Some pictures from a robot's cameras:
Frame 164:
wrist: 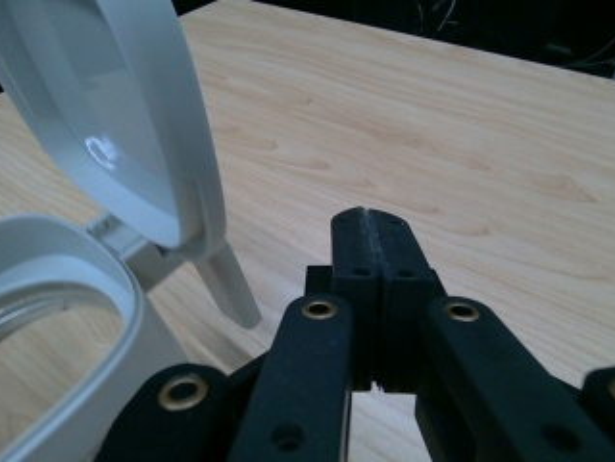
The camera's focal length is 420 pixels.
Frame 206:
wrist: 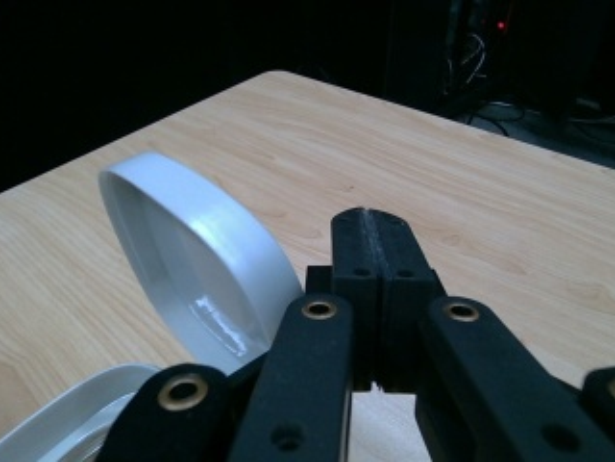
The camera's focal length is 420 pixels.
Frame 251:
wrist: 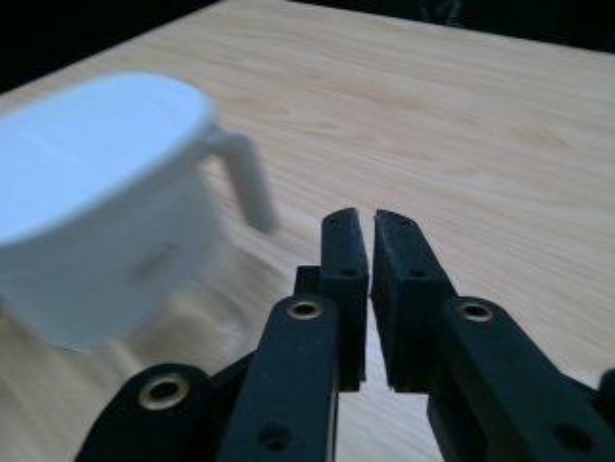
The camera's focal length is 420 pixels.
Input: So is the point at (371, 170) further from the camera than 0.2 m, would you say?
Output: Yes.
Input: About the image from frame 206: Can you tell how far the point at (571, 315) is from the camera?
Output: 0.268 m.
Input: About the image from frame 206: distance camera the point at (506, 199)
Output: 0.360 m.
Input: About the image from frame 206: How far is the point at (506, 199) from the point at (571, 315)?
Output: 0.125 m.
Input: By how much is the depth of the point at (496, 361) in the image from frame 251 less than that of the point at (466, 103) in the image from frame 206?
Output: 1.685 m.
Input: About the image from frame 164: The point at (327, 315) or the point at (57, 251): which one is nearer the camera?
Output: The point at (327, 315).
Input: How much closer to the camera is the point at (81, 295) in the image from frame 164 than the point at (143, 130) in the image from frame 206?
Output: 0.363 m.
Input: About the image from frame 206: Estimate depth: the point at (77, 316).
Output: 0.304 m.
